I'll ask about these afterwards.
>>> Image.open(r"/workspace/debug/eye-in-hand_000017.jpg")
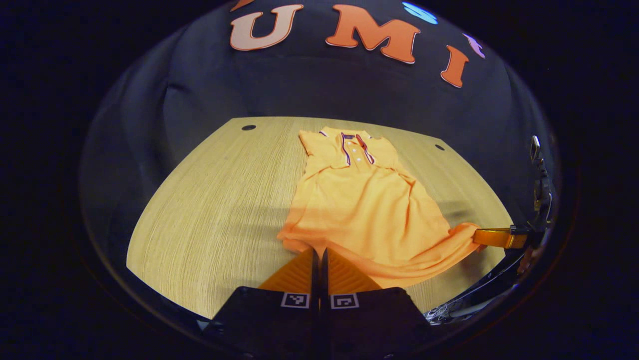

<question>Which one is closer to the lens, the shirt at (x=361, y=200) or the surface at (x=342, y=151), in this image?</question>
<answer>The shirt at (x=361, y=200).</answer>
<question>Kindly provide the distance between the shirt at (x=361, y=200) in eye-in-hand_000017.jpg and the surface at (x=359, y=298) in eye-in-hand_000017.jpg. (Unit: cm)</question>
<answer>24.2 cm.</answer>
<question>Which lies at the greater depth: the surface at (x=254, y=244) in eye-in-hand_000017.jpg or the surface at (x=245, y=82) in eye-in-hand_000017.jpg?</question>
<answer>The surface at (x=245, y=82) in eye-in-hand_000017.jpg.</answer>
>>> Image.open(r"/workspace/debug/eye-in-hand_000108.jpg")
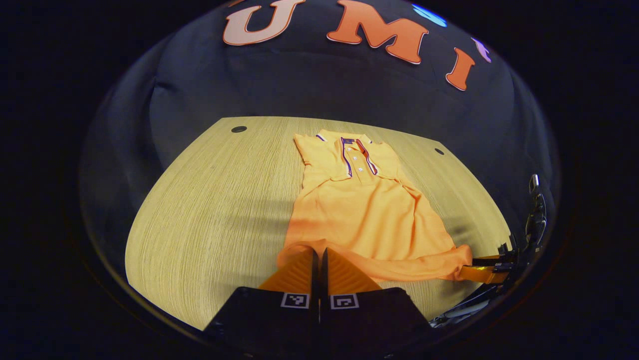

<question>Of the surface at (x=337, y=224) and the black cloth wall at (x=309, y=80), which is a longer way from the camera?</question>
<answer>The black cloth wall at (x=309, y=80).</answer>
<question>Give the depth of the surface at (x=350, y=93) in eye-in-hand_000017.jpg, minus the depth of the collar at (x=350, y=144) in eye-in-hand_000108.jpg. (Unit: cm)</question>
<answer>10.9 cm.</answer>
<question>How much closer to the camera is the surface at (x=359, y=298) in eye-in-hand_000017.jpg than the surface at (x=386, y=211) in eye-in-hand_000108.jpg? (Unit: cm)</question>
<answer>21.5 cm.</answer>
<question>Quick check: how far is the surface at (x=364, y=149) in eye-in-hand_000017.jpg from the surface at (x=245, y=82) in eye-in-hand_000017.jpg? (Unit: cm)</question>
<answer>59.2 cm.</answer>
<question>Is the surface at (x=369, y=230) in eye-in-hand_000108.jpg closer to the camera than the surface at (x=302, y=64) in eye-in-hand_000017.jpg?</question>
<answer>Yep.</answer>
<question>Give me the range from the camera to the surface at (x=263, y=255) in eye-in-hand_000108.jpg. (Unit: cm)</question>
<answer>19.9 cm.</answer>
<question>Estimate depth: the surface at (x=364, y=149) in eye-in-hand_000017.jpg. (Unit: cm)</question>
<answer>43.9 cm.</answer>
